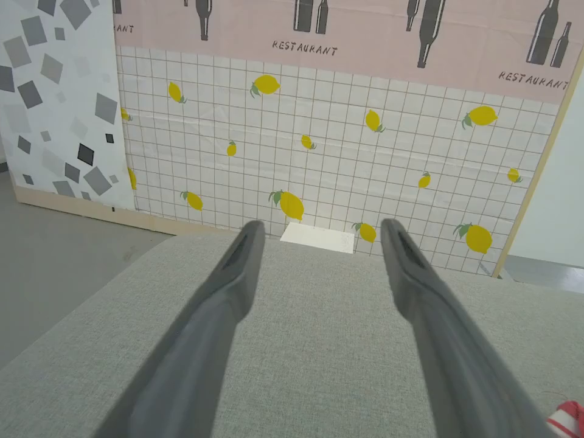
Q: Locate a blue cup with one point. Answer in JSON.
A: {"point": null}
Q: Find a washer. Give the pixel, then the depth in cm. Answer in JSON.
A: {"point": null, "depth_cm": null}
